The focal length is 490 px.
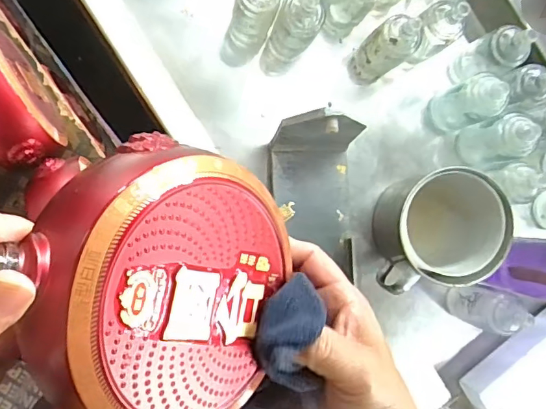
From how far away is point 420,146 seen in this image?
2.241 ft

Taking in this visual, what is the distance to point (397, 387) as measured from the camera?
27.2cm

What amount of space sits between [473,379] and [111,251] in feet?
2.029

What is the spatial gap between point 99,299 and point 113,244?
0.021m

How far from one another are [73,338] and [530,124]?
1.909ft

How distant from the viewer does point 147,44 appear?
626 mm

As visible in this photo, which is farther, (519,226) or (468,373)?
(519,226)

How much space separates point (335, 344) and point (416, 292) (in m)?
0.451

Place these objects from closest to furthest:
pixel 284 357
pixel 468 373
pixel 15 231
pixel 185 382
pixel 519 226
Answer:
pixel 15 231 → pixel 185 382 → pixel 284 357 → pixel 468 373 → pixel 519 226

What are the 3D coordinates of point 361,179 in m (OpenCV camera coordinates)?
(0.120, -0.035, 0.687)

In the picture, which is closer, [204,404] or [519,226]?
[204,404]

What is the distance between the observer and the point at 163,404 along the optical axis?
0.667ft

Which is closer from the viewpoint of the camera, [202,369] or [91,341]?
[91,341]

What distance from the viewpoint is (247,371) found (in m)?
0.243

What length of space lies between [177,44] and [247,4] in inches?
5.17

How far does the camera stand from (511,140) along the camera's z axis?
2.043ft

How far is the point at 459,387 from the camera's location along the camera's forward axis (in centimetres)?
68.2

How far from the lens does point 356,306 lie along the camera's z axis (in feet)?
0.933

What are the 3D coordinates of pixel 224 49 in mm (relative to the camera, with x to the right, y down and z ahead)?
(-69, -217, 676)

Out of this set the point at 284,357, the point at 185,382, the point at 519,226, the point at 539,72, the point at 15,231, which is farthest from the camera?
the point at 519,226

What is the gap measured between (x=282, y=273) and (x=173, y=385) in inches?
3.23

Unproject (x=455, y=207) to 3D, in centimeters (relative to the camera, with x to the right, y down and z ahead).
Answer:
(23.5, 0.3, 66.4)

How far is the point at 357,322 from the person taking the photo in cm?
27.9
